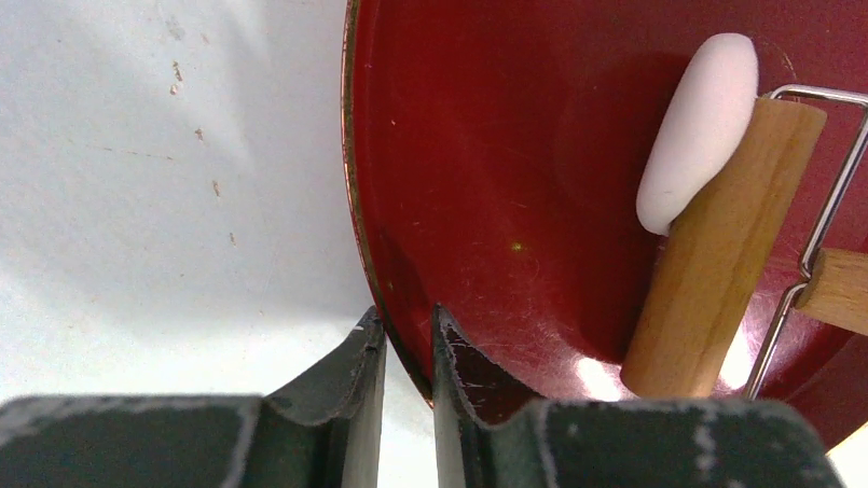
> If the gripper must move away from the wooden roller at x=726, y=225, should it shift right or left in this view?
Left.
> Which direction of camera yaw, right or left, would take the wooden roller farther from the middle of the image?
Left.
